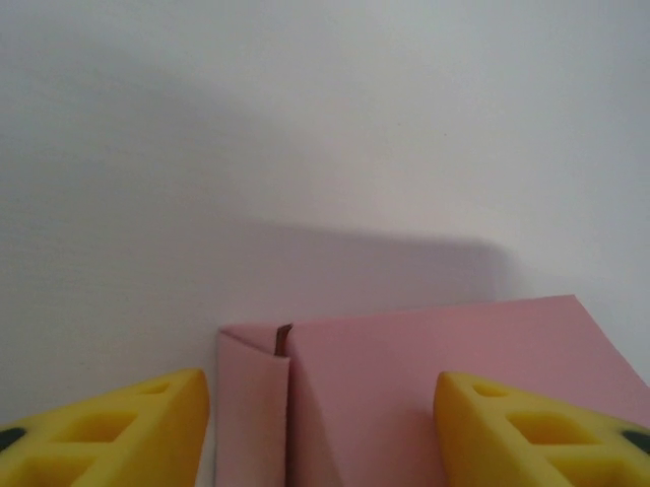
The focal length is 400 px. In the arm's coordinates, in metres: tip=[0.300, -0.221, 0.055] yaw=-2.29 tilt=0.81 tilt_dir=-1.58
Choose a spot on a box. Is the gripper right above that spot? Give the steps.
Box: at (427, 386)
Going straight down, the gripper lands at: (329, 391)
Error right in the image: about 0.027 m
Error up in the image: about -0.002 m
Image right, in the arm's axes = (cos(yaw), sin(yaw)) = (cos(-2.29), sin(-2.29)) = (-0.659, -0.752)
Image up, in the arm's axes = (-sin(yaw), cos(yaw)) = (0.752, -0.659)
Move = error right * image right + error up * image up = 0.027 * (-0.659, -0.752) + (-0.002) * (0.752, -0.659) = (-0.019, -0.019) m
Goal = tip + move = (0.300, -0.221) + (-0.019, -0.019) = (0.281, -0.240) m
Distance to move = sqrt((-0.019)^2 + (-0.019)^2) = 0.027 m
Lined up (within 0.02 m)? 0.027 >= 0.02, so no
